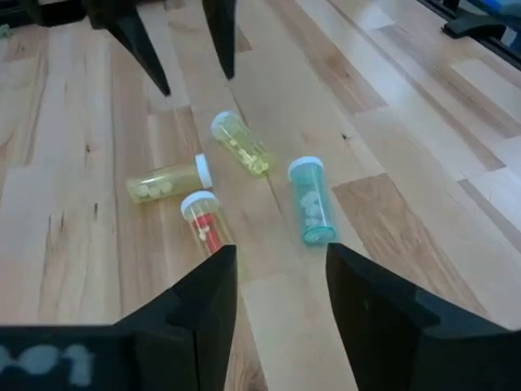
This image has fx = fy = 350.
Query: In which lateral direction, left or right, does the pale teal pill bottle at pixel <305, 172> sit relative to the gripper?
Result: right
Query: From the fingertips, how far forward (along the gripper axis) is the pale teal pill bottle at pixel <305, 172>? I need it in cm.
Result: 15.0
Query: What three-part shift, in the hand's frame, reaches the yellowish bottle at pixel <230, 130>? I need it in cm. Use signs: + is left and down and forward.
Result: (3.0, -0.8, 20.6)
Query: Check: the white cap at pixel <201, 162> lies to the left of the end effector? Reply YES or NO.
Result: YES.
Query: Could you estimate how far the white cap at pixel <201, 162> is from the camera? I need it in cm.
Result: 26.4
